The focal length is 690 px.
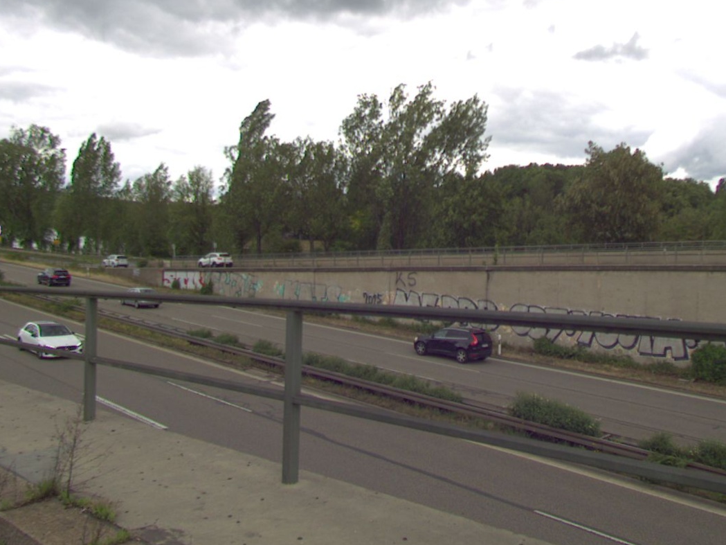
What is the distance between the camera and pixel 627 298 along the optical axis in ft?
113

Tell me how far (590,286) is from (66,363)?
85.3ft

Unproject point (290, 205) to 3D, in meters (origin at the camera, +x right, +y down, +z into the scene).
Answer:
(-6.52, -5.96, 62.82)

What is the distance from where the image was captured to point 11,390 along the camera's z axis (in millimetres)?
27726

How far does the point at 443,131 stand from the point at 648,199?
24.3 m

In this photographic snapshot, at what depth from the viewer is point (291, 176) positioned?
64147 mm

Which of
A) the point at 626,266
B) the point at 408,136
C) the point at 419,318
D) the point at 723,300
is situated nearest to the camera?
the point at 723,300

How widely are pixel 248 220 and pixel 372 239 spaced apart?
13204 mm

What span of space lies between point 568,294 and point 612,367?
4.46m

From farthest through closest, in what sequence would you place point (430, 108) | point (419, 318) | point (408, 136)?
point (430, 108)
point (408, 136)
point (419, 318)

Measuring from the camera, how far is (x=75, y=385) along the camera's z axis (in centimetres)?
2875

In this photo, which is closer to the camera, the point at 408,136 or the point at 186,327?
the point at 186,327

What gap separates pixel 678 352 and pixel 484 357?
938 cm

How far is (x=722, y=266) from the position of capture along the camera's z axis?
30.9m

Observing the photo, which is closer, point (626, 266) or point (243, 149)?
point (626, 266)

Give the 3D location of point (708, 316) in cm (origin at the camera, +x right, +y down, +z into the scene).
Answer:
(1623, 201, 3160)

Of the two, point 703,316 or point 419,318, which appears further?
point 419,318

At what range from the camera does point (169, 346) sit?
122 ft

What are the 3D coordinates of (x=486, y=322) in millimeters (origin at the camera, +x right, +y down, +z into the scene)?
(7349, 2865, 40663)

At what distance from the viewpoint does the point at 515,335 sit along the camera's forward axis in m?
39.3

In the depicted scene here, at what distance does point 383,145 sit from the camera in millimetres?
63210

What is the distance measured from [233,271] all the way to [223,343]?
26.2 metres

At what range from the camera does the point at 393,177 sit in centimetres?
6266
